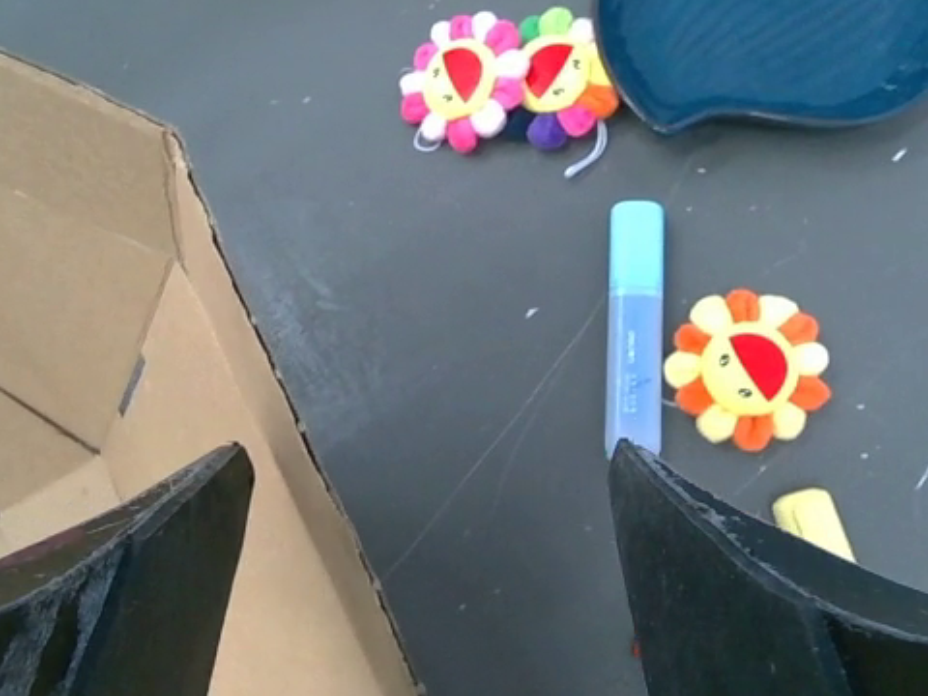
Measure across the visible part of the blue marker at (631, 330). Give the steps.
True size ≈ 2.4 cm
Edge pixels: (608, 330), (664, 331)
Size in pixels = √((664 - 608)² + (331 - 330)²) = 56 px
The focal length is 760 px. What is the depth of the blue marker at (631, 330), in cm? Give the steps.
Distance from the camera = focal length × true size / size in pixels = 760 × 2.4 / 56 = 32.6 cm
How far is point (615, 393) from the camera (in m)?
0.33
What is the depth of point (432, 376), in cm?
35.4
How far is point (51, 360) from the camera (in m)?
0.25
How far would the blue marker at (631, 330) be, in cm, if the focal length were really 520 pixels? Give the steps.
Distance from the camera = focal length × true size / size in pixels = 520 × 2.4 / 56 = 22.3 cm
